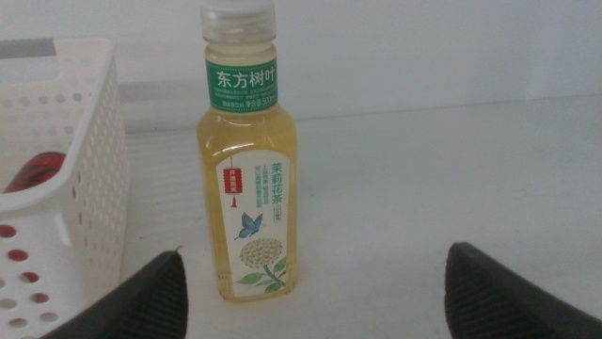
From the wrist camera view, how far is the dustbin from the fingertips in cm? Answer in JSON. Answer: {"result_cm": 16.5}
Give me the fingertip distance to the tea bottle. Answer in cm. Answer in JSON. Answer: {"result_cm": 13.5}
